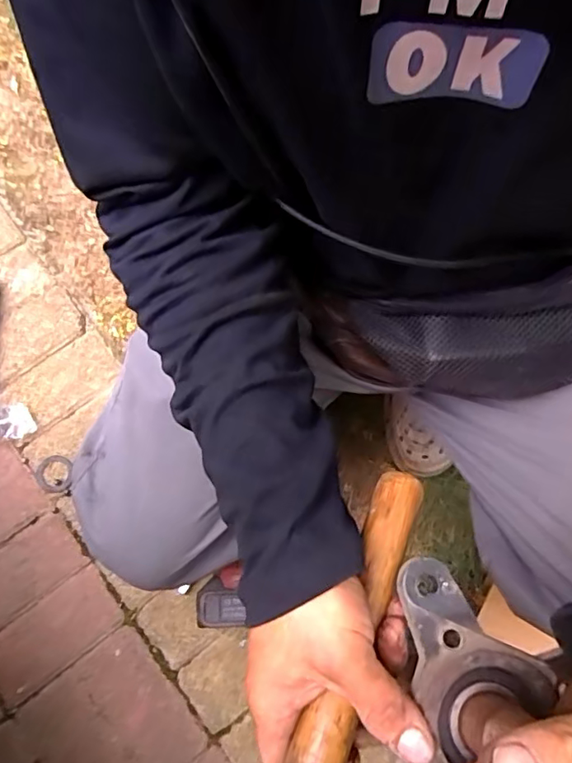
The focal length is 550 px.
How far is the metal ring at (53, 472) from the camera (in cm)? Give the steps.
Edge pixels: (53, 454), (53, 494)
True span: about 5.9 cm
Span in the image = 494 - 454 = 40 px
Distance = focal length * true span / span in the image = 550 * 5.9 / 40 = 81.1 cm
